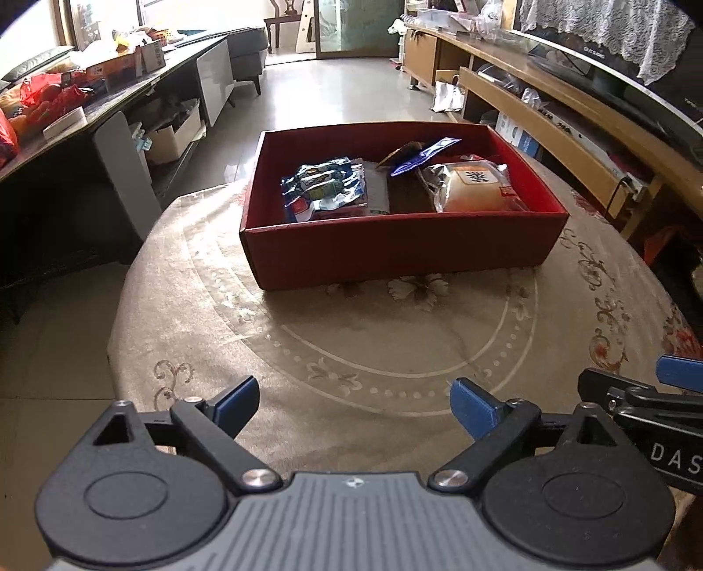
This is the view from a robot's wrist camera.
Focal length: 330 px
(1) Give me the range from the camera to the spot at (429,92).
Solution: It's roughly 147.0 cm from the lens.
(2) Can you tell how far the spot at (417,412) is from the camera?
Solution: It's 21.8 cm away.
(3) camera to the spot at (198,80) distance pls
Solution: That's 78.1 cm.
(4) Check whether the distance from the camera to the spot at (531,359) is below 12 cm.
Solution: nope
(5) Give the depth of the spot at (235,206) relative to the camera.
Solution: The camera is 35.1 cm from the spot at (235,206).
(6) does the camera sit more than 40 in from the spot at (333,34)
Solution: yep
